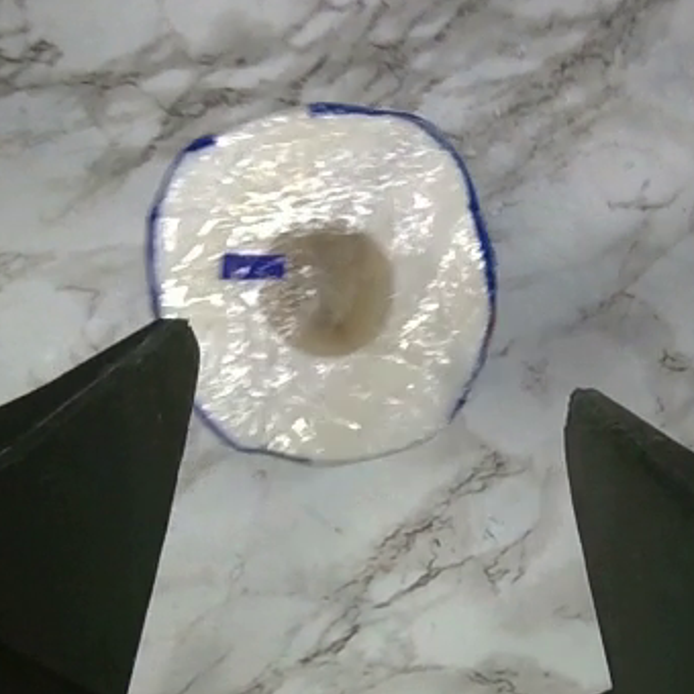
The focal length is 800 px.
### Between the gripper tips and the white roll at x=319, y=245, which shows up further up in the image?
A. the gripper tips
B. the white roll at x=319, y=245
B.

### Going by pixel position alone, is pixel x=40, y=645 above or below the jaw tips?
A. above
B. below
B.

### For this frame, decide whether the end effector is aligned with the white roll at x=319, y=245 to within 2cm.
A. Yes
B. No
B.

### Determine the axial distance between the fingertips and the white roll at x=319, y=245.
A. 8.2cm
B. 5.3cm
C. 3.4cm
A.

